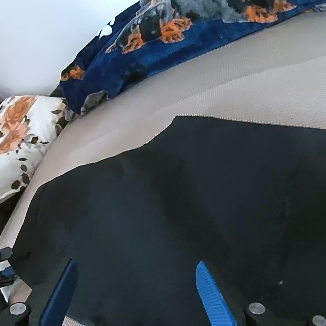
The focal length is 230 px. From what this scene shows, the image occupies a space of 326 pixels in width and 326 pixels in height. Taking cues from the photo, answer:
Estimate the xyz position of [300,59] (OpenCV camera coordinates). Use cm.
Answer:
(18.2, -14.2, 24.5)

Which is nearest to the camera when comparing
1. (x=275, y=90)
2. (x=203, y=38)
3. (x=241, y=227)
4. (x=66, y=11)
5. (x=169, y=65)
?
(x=241, y=227)

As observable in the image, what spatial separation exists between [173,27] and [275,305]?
0.470 meters

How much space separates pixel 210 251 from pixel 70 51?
0.786m

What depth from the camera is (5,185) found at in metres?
0.542

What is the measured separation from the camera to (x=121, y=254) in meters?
0.192

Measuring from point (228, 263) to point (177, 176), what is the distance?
0.098 metres

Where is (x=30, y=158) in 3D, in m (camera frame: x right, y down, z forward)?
(-0.411, -0.027, 0.641)

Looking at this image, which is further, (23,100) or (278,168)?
(23,100)

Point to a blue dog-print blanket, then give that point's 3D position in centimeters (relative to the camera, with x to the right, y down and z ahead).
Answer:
[212,14], at (10.0, -28.1, 36.4)

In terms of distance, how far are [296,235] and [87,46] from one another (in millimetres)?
711

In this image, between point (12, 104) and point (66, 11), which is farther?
point (12, 104)

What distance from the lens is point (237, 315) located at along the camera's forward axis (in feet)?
0.217

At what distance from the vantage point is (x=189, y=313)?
0.130m

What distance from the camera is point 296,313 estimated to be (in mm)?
93

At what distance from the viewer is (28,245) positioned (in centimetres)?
29.5

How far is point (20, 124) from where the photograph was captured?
2.367 ft

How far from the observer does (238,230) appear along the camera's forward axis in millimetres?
149

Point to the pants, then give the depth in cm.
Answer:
[231,211], 16.2 cm
